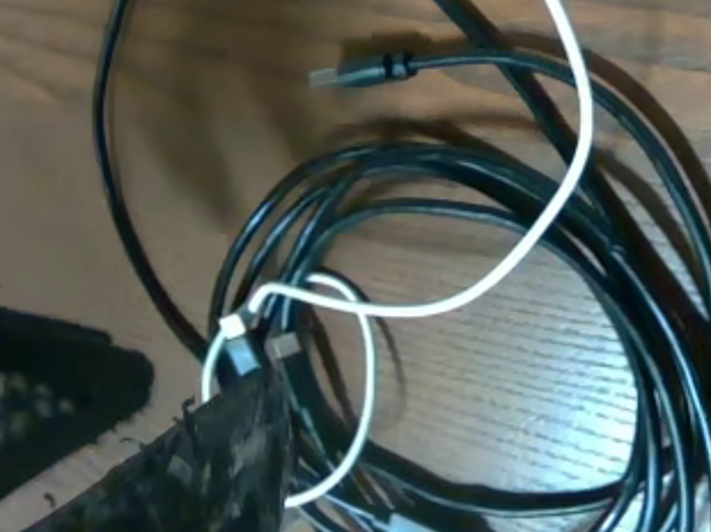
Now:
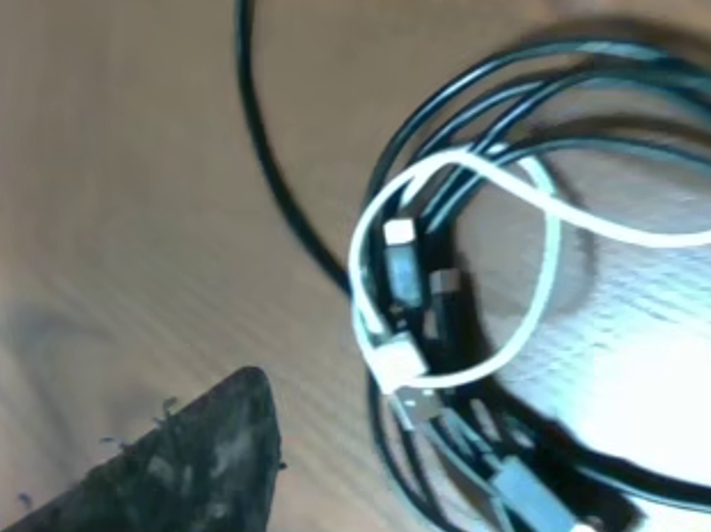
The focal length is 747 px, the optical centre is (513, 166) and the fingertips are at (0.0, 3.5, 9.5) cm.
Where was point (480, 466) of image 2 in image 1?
out of view
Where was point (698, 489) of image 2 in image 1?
[540, 496]
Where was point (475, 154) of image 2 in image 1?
[289, 285]
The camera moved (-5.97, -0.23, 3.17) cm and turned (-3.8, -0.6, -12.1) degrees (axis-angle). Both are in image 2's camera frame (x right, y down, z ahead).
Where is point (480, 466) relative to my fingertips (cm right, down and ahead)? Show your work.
Same point in image 1: out of view, so can't triangulate
Depth by eye ≈ 21.8 cm
Right of the camera = (x - centre x) * depth / focal length = (480 - 513) * 21.8 / 747 = -1.0 cm
Down from the camera = (y - centre y) * depth / focal length = (466 - 166) * 21.8 / 747 = 8.8 cm
Offset = (right, down, depth) - fingertips = (-1.0, 8.8, 21.8) - (0.0, 3.5, 9.5) = (-1.0, 5.3, 12.3) cm
Would closing now pinch that exact spot? no
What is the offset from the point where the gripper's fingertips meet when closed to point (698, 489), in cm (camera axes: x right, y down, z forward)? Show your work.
Same point in image 1: (540, 496)
Lens distortion: small
Without the rotation = (540, 496) rotated by (3.8, 0.6, 12.1) degrees = (484, 438)
Disparity in x = 484 - 698 = -214 px
Pixels from centre = 484 - 513 = -29 px
Depth = (focal length * move right - pixels from centre * move ahead) / disparity = (747 * (-5.97) - (-29) * 3.17) / (-214) = (-4459.59 - (-91.93)) / (-214) = -4367.66 / (-214) = 20.4 cm
Right of the camera = (x - centre x) * depth / focal length = (698 - 513) * 20.4 / 747 = 5.1 cm
Down from the camera = (y - centre y) * depth / focal length = (489 - 166) * 20.4 / 747 = 8.8 cm
Offset = (right, down, depth) - fingertips = (5.1, 8.8, 20.4) - (0.0, 3.5, 9.5) = (5.1, 5.3, 10.9) cm
Would closing now pinch that exact spot? no
